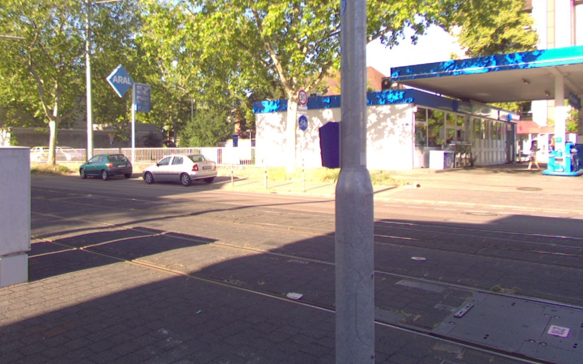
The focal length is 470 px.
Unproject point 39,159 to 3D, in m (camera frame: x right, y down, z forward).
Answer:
(-20.71, -1.71, 36.58)

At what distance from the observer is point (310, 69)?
20246 mm

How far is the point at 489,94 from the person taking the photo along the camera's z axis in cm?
3061

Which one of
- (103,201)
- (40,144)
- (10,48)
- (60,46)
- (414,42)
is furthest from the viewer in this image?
(40,144)

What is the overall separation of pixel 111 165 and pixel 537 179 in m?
19.8

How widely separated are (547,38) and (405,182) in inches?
1717

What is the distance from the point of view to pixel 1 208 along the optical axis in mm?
4369

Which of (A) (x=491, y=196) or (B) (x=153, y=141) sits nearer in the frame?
(A) (x=491, y=196)

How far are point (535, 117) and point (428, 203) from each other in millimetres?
45308

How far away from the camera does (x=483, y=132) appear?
117 ft

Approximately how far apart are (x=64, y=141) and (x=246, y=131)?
30.6m

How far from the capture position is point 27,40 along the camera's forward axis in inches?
1095

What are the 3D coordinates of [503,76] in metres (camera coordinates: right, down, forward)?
(9.89, -4.89, 23.48)

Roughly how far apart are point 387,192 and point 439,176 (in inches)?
199

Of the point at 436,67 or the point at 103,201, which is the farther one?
the point at 436,67

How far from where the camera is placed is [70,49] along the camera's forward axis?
108 ft

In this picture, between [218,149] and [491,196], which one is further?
[218,149]

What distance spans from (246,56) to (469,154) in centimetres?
1386

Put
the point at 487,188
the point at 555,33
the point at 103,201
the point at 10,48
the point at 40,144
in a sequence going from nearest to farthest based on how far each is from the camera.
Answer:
the point at 103,201, the point at 487,188, the point at 10,48, the point at 40,144, the point at 555,33

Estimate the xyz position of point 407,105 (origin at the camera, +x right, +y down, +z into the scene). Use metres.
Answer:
(5.52, -3.63, 23.61)

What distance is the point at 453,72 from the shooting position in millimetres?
22170

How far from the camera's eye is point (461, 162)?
26.7 m

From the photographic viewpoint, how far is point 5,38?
24009 mm
